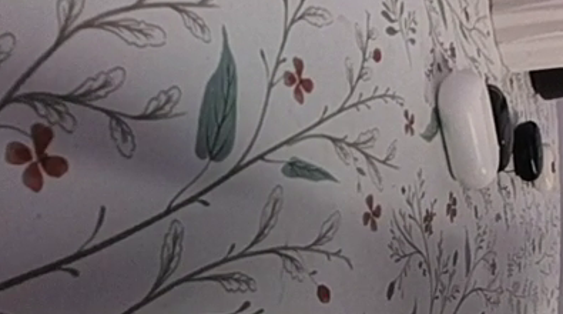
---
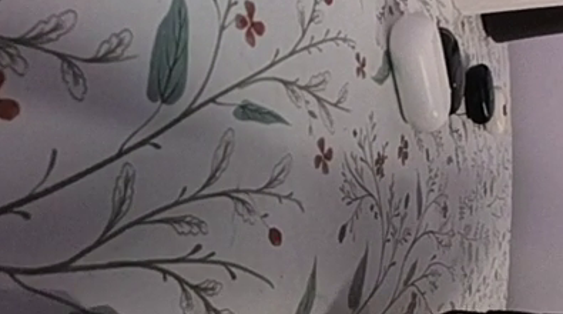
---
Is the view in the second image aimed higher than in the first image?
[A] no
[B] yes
[A]

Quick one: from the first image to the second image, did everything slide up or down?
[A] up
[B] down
[A]

